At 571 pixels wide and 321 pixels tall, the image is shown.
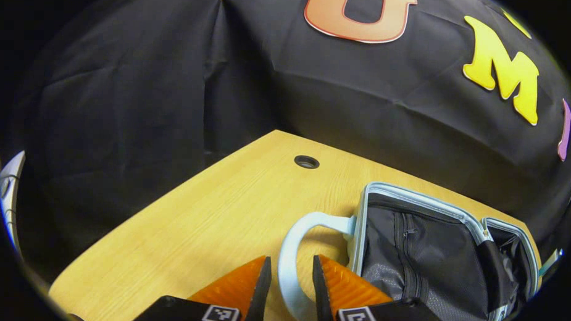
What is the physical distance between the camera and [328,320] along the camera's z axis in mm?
56

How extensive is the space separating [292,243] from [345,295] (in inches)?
2.87

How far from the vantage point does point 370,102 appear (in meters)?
0.413

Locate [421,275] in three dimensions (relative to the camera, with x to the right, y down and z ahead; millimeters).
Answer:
(146, 138, 138)

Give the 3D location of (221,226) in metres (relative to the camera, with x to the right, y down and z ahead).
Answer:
(-0.073, 0.083, 0.200)

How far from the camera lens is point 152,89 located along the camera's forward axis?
1.341 feet

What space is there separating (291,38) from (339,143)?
33.8 cm

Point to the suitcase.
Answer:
(430, 254)

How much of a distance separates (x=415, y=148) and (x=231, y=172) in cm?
43.0

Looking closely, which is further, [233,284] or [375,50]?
[375,50]

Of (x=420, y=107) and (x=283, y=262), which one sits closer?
(x=283, y=262)

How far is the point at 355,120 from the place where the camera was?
0.446 metres

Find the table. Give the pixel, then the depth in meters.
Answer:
[202, 223], 0.197 meters

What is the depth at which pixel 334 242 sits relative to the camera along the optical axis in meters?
0.211

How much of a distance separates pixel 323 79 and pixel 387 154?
0.265m

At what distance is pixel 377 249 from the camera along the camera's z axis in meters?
0.169

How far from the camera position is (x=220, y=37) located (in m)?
0.436

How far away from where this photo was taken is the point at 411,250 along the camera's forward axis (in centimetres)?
17.4
